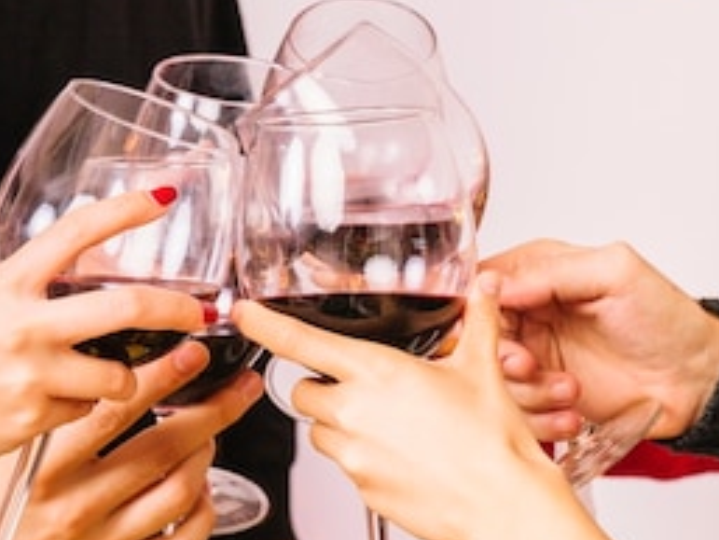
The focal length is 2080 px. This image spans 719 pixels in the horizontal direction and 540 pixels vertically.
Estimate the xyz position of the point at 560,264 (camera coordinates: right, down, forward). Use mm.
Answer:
(131, -4, 1356)

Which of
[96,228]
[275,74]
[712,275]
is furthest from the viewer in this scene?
[712,275]

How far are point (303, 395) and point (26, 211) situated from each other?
0.56 feet

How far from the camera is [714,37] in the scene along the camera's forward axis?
3215mm

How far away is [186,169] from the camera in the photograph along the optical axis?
1.03 m

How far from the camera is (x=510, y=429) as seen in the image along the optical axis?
3.27 ft

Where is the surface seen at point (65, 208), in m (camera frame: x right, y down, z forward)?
(-0.15, -0.03, 1.04)

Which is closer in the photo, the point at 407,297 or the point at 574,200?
the point at 407,297

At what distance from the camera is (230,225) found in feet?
3.44

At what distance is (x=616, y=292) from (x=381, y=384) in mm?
386

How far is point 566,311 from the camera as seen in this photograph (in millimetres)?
1397

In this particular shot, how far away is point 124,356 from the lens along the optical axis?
1086mm

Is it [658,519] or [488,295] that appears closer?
[488,295]

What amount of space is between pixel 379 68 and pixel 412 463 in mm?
228

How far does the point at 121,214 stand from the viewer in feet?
3.28

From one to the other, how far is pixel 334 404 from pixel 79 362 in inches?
5.5

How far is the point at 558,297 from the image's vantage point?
1367 mm

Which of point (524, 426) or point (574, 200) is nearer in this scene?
point (524, 426)

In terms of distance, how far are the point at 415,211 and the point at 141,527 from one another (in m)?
0.34

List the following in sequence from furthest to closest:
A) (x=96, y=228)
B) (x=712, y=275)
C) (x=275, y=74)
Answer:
(x=712, y=275)
(x=275, y=74)
(x=96, y=228)

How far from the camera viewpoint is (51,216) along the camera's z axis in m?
1.05

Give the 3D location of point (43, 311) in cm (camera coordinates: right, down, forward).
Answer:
(-16, 2, 104)

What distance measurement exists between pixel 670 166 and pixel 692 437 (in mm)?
1899
